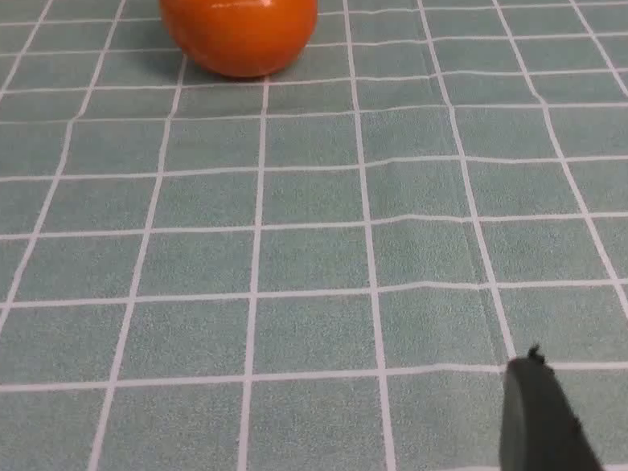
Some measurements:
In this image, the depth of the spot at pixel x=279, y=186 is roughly 13 inches.
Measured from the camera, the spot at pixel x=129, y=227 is 13 inches away.
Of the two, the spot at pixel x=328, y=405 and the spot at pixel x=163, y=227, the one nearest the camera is the spot at pixel x=328, y=405.
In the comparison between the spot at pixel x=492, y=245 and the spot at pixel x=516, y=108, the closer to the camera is the spot at pixel x=492, y=245.
